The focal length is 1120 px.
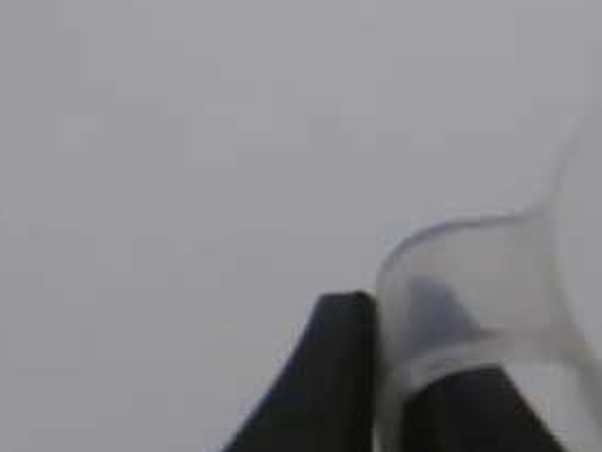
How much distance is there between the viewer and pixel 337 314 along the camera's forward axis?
0.384 ft

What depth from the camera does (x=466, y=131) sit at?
36.5 cm

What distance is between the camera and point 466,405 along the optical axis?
0.316ft

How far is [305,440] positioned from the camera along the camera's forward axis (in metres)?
0.09

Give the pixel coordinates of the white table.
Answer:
(74, 20)

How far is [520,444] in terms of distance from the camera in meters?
0.09

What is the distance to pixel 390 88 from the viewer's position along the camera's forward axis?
1.224ft

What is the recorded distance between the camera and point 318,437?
0.09 metres
